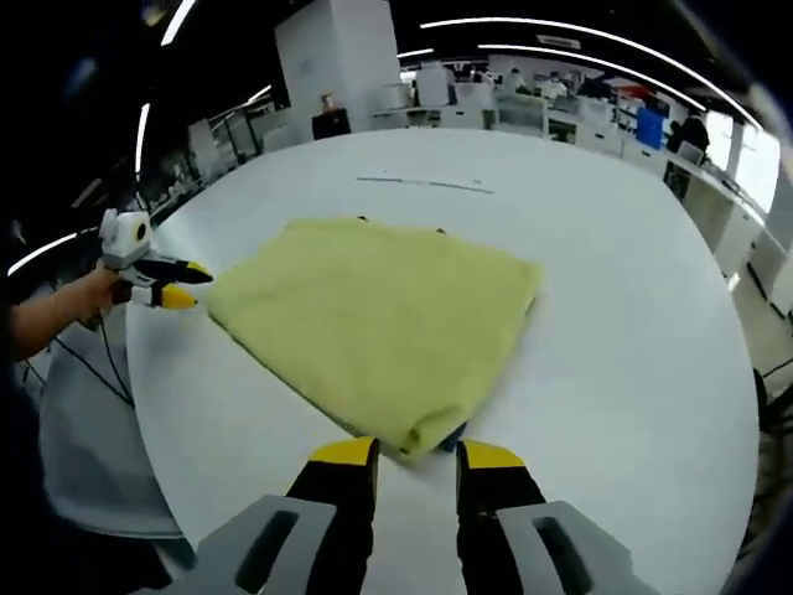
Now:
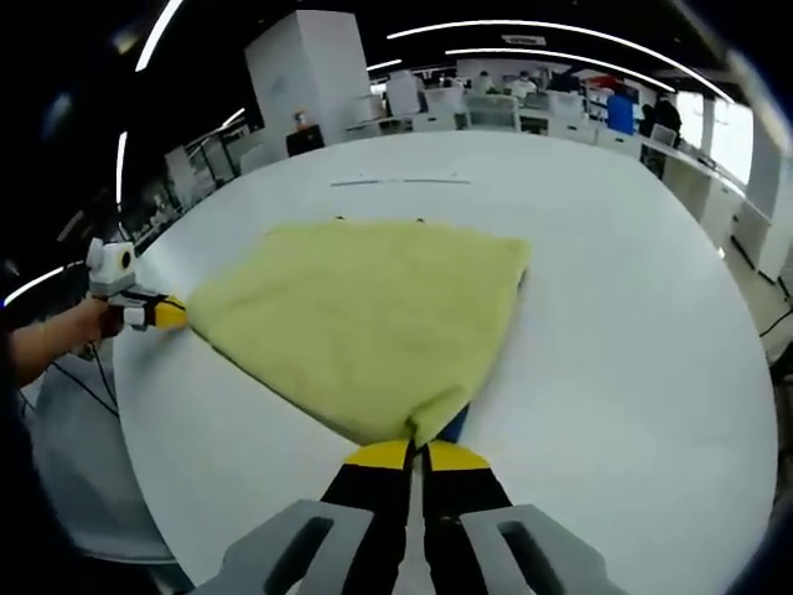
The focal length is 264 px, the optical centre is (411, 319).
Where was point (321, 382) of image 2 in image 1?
[335, 384]
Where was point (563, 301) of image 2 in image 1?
[565, 330]
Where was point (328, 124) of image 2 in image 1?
[356, 109]
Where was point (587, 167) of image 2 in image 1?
[610, 185]
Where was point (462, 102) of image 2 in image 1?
[492, 98]
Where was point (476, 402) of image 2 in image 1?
[472, 418]
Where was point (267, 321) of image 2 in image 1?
[285, 318]
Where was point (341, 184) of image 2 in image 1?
[364, 178]
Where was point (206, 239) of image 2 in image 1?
[226, 221]
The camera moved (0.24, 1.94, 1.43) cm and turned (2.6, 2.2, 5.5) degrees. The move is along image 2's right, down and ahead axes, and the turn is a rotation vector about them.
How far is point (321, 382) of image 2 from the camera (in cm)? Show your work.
Same point in image 1: (335, 384)
Lens distortion: small
Without the rotation = (335, 384) rotated by (-2.6, -2.2, -5.5) degrees = (330, 405)
Parallax in y = 405 - 382 = 23 px
Pixels from centre = 405 - 319 = 86 px
Depth = (focal length × move down - pixels from centre × move ahead) / parallax = (264 × 1.94 - 86 × 1.43) / 23 = (512.16 - 122.98) / 23 = 389.18 / 23 = 16.9 cm
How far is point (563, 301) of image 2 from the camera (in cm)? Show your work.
Same point in image 1: (565, 330)
Lens distortion: too large to triangulate
Estimated depth ≈ 17.7 cm
